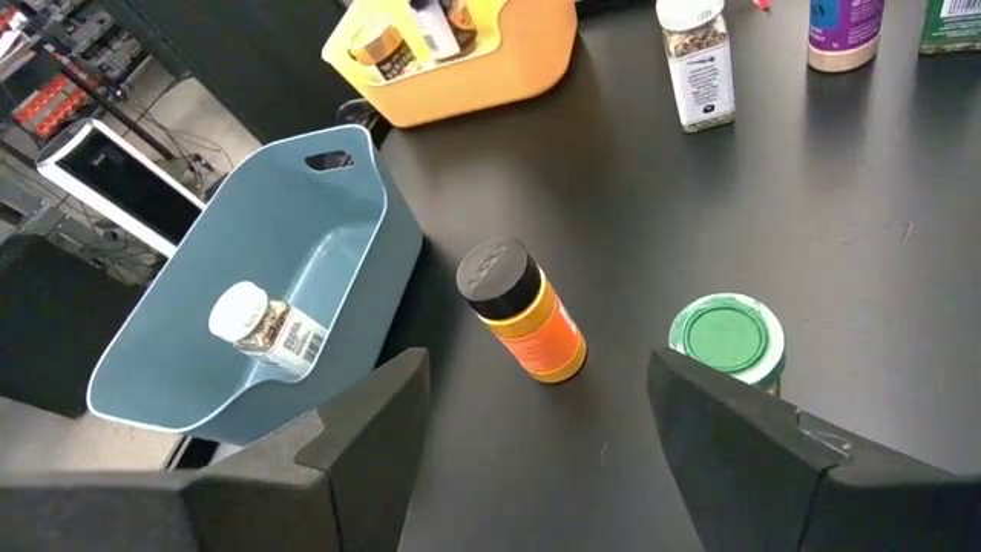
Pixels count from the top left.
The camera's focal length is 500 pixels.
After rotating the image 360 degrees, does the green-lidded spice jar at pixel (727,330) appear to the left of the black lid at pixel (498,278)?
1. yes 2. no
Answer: 2
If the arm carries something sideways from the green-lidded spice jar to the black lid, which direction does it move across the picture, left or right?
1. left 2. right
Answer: 1
